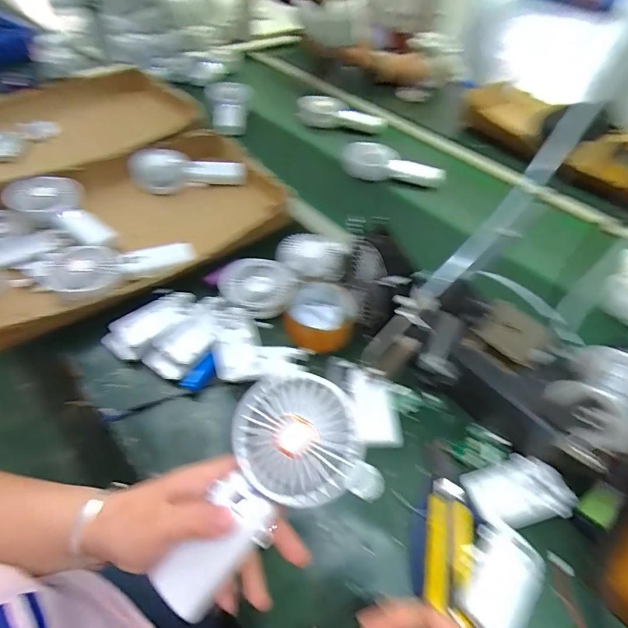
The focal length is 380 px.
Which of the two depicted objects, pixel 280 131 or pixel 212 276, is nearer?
pixel 212 276

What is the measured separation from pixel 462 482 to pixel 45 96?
1038 millimetres

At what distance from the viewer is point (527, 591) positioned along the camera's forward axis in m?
0.325

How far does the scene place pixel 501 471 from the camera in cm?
39.8

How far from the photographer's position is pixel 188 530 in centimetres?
25.4

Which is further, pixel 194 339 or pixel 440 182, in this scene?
pixel 440 182

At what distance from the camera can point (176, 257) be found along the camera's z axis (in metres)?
0.536

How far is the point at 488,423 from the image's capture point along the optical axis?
433 mm

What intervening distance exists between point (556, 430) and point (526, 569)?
0.425ft

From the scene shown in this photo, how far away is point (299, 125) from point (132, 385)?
74.3 centimetres

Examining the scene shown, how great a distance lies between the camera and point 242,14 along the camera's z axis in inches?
41.29

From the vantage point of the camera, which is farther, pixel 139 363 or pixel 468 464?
pixel 139 363

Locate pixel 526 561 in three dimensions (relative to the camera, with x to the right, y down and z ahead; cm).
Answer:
(19.2, 22.3, 34.0)

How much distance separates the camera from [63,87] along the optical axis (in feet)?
2.671

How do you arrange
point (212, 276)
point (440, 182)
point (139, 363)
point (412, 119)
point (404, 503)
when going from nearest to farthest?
point (404, 503)
point (139, 363)
point (212, 276)
point (440, 182)
point (412, 119)

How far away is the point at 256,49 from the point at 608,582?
1.421 m

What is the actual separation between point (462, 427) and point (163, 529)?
1.069 feet

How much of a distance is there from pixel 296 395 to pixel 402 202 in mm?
642

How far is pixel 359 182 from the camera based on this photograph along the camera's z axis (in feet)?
2.548

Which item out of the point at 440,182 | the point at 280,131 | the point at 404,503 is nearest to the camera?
the point at 404,503

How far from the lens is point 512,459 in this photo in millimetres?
406

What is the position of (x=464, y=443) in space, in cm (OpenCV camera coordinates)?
(16.5, 14.3, 41.5)

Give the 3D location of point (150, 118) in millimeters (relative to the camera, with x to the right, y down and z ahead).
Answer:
(-356, -424, 817)
